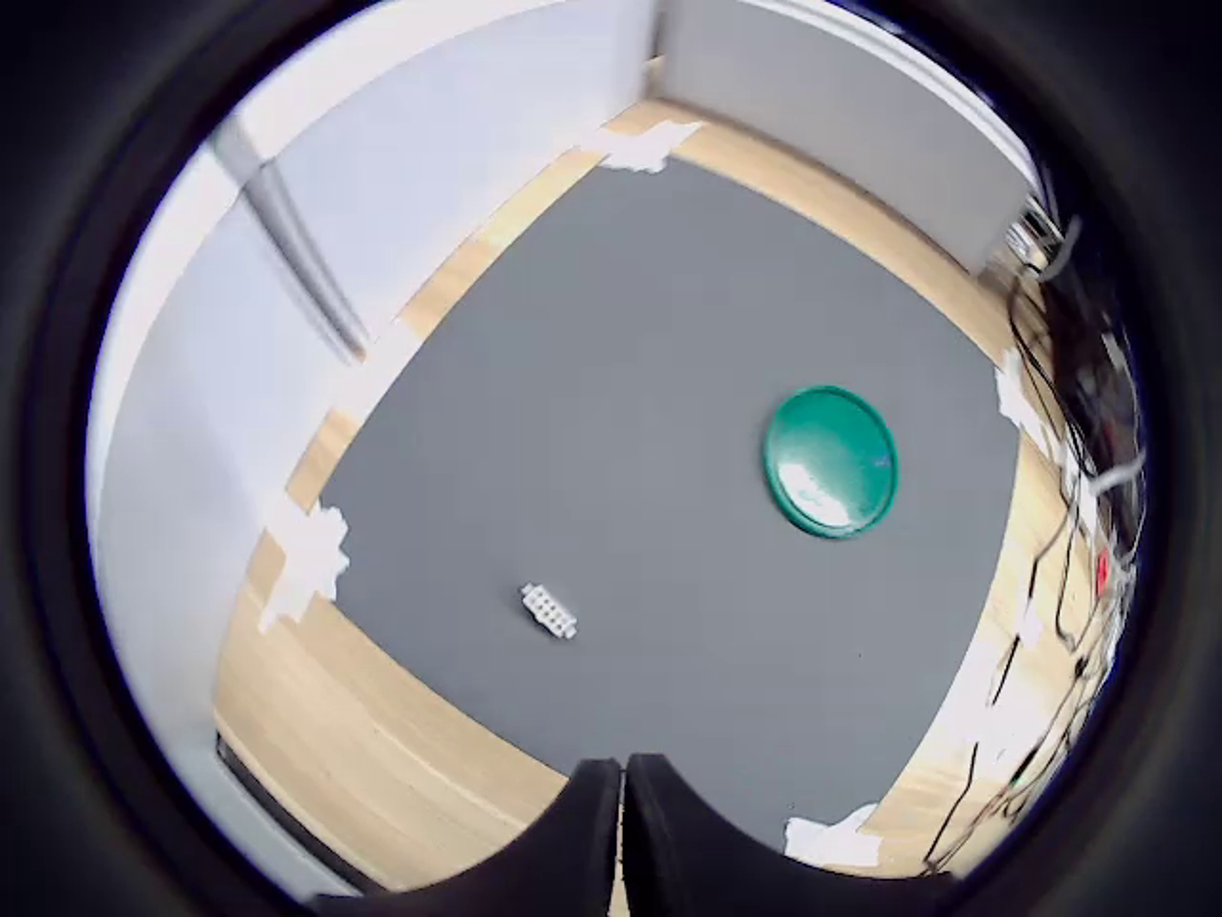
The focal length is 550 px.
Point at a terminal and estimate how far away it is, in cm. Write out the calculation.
Pixel: (548, 608)
Edges: (520, 586), (574, 636)
Size in the image = sqrt((574 - 520)^2 + (636 - 586)^2) = 74 px
Physical size: about 3.3 cm
Depth = focal length * physical size / size in the image = 550 * 3.3 / 74 = 24.5 cm
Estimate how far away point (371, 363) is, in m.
0.290
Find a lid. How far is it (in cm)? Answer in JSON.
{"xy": [831, 461], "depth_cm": 27.6}
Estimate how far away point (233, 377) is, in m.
0.175
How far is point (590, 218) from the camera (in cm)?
32.2
